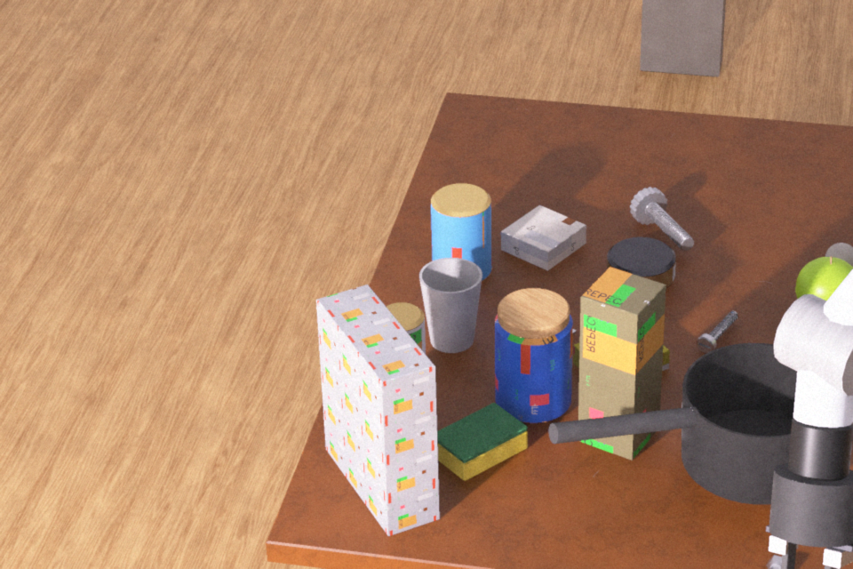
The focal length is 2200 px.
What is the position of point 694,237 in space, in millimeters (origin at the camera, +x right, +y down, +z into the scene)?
(343, -60, 2824)

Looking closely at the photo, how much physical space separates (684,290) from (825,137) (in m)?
0.423

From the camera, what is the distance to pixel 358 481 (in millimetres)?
2409

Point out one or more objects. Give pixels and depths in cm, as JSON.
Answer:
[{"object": "bolt", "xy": [655, 212], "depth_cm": 281.8}, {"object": "jar", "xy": [533, 355], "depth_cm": 245.6}]

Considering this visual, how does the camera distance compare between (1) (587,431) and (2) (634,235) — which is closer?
(1) (587,431)

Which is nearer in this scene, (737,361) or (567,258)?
(737,361)

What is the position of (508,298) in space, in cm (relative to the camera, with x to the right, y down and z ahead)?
(9.3, 1.6, 248.9)

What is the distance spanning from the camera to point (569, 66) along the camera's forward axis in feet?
15.212

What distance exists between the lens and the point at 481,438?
244.8 centimetres

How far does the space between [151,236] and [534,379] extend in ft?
5.883

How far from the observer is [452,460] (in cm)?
243.9

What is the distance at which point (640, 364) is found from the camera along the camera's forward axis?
2.395 metres

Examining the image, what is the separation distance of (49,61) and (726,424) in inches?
100.97

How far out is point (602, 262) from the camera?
2.782 metres

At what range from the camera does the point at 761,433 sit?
2.488 meters

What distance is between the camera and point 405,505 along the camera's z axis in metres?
2.352

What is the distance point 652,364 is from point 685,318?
26.4cm

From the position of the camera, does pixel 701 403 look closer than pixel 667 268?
Yes
